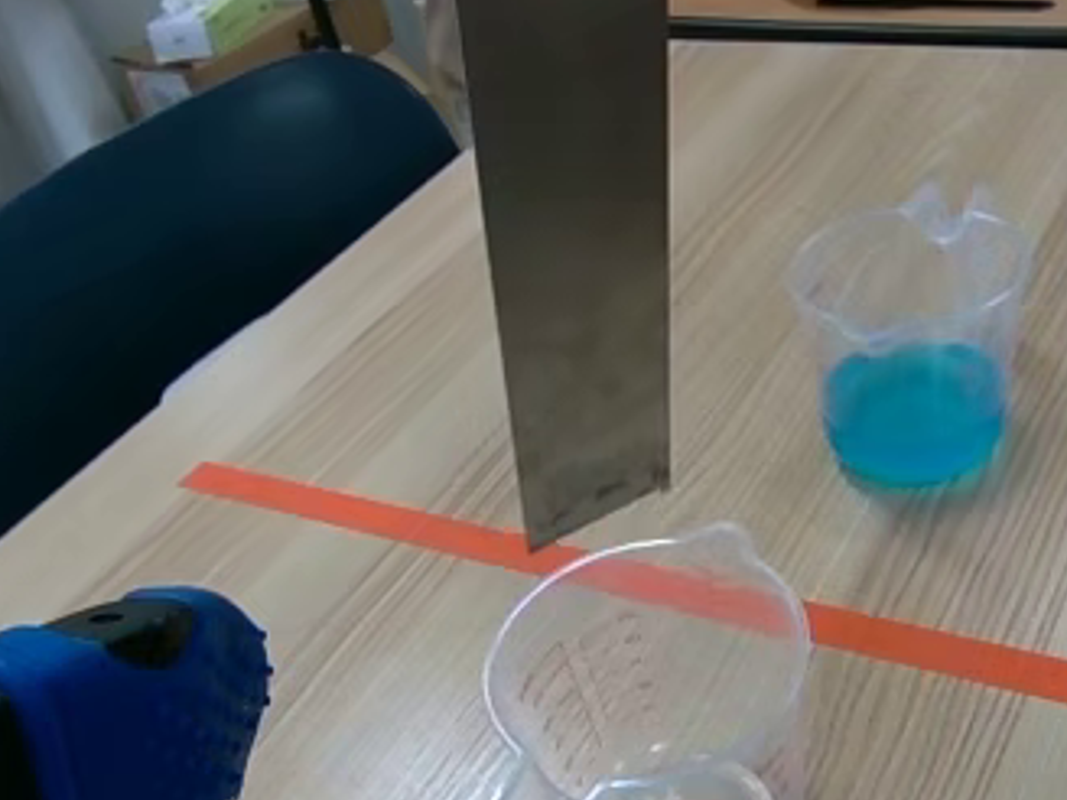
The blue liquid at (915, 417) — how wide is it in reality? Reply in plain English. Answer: The blue liquid at (915, 417) has a width of 2.8 inches.
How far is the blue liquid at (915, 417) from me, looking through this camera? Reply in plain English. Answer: The distance between the camera and the blue liquid at (915, 417) comes out to 19.7 inches.
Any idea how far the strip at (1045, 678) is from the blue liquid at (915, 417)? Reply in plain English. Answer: The 3D distance between the strip at (1045, 678) and the blue liquid at (915, 417) comes to 4.7 inches.
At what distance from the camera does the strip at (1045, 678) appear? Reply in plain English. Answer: From the viewpoint of this photo, the strip at (1045, 678) is 17.5 inches away.
